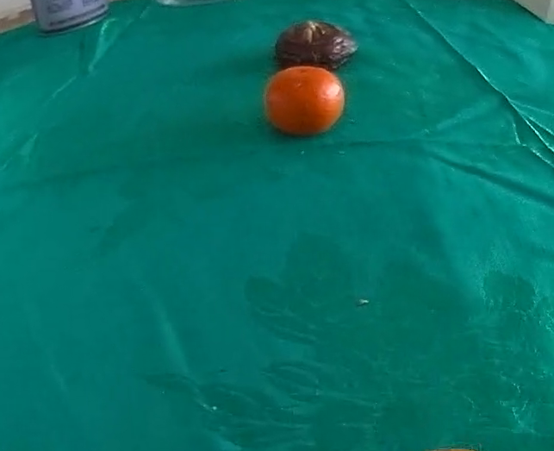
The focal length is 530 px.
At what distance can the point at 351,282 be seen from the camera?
0.16 meters

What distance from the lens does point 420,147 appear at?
0.700 feet

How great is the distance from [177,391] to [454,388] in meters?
0.07

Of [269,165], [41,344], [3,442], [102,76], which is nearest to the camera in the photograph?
[3,442]

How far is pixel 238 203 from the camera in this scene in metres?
0.19

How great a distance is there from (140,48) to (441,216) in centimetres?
23.9

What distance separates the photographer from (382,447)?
0.375ft

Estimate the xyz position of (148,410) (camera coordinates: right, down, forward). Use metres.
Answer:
(-0.034, 0.046, 0.127)

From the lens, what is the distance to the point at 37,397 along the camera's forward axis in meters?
0.13

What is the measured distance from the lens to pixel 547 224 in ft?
0.57

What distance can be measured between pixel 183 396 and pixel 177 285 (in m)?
0.04

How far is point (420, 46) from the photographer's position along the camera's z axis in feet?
1.00

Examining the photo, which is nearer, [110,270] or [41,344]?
[41,344]

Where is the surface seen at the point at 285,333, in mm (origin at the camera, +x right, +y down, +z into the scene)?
(2, 29, 143)

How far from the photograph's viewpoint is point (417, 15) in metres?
0.36

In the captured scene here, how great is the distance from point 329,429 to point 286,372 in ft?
0.07

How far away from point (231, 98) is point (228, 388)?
163 mm

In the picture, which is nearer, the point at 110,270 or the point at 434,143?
the point at 110,270

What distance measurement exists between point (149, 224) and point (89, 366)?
2.39 inches

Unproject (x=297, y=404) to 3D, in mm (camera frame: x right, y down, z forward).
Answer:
(5, 44, 126)

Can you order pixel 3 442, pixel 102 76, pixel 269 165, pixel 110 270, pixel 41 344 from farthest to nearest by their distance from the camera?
pixel 102 76 → pixel 269 165 → pixel 110 270 → pixel 41 344 → pixel 3 442

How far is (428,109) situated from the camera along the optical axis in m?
0.24

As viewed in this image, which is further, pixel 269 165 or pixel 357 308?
pixel 269 165
